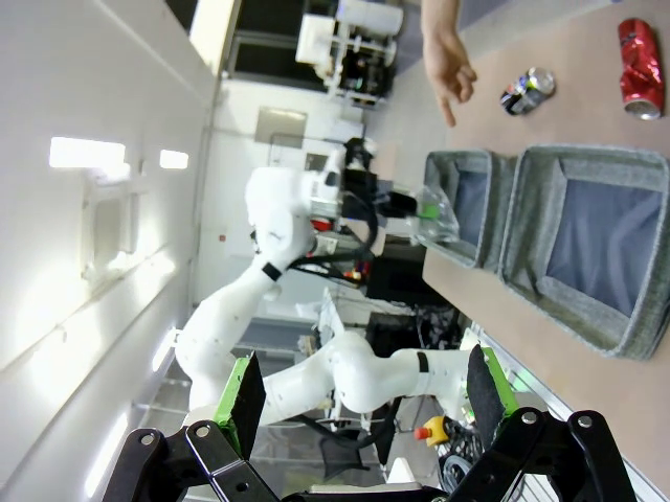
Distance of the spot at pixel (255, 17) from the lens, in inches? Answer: Roughly 189.0 inches from the viewpoint.
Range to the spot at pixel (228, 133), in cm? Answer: That's 538.6 centimetres.
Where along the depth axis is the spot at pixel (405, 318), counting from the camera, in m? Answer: I'd estimate 3.024 metres.
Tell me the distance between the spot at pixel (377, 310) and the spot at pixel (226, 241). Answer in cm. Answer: Around 335.5 centimetres.
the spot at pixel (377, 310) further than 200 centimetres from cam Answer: Yes
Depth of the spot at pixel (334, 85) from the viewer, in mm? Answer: It's roughly 4916 millimetres from the lens.
